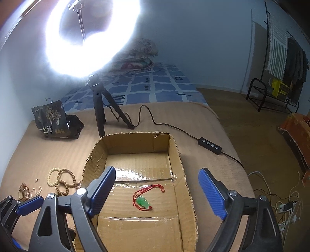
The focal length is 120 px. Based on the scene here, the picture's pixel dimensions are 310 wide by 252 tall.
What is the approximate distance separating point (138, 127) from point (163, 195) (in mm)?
224

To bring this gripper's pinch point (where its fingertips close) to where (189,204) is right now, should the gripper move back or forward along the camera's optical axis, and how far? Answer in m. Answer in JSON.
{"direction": "forward", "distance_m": 0.023}

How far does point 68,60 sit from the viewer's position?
184mm

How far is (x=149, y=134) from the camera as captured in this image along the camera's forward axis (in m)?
0.261

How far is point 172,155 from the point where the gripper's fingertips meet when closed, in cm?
12.2

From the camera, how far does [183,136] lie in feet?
1.121

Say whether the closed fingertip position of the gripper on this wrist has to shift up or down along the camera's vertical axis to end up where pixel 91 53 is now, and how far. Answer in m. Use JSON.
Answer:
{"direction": "up", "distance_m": 0.207}

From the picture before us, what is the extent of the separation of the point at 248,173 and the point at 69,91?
1521 millimetres

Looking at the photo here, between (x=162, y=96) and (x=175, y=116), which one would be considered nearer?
(x=175, y=116)

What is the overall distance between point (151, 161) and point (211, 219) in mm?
189

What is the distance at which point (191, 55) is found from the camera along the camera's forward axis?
1.235 meters

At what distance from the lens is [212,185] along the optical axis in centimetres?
8.2

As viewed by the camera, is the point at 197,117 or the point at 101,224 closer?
the point at 101,224

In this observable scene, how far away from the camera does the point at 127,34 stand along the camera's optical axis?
6.02 inches

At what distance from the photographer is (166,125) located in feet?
1.256

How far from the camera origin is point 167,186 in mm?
226

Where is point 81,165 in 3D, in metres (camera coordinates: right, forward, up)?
(-0.198, 0.268, -0.081)

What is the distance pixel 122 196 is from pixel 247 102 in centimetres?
181.0

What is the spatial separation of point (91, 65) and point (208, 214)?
1.286 ft

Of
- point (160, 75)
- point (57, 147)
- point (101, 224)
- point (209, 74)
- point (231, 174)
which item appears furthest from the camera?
point (209, 74)

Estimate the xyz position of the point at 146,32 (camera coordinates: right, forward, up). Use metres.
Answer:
(-0.111, 1.021, 1.207)

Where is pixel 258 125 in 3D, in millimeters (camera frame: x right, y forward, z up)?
(1092, 922, 103)

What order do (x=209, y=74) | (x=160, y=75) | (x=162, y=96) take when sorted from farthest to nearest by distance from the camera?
(x=209, y=74)
(x=160, y=75)
(x=162, y=96)

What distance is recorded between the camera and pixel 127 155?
0.938 ft

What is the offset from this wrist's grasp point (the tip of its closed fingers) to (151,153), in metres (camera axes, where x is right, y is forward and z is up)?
(-0.012, 0.160, -0.009)

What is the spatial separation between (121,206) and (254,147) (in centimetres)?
100.9

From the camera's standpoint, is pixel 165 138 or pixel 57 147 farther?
pixel 57 147
